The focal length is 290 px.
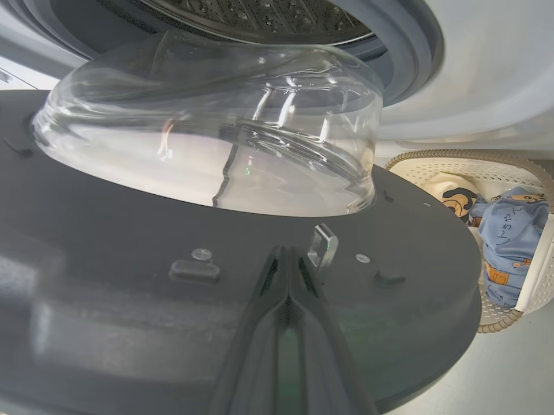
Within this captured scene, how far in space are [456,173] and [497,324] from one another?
0.804ft

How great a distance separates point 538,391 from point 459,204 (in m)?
0.296

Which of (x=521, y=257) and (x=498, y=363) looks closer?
(x=521, y=257)

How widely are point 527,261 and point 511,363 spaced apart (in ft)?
0.621

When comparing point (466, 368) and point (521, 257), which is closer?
point (521, 257)

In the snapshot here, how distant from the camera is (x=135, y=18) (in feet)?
1.032

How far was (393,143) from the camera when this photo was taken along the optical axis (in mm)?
457

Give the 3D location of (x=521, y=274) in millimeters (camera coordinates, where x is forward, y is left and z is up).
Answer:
(368, -326, -89)

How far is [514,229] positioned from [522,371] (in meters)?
0.232

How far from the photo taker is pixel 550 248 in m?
0.305

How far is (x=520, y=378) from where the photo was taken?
0.417 metres

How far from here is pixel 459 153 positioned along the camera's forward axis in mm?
402

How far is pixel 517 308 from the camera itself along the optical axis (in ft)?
1.046

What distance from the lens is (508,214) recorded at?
1.245ft

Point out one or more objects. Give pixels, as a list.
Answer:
- latch hook (323, 245)
- drum (257, 17)
- glass bowl (211, 132)

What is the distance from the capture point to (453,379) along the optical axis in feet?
1.697

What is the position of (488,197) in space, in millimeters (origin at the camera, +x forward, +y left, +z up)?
(469, -354, 17)
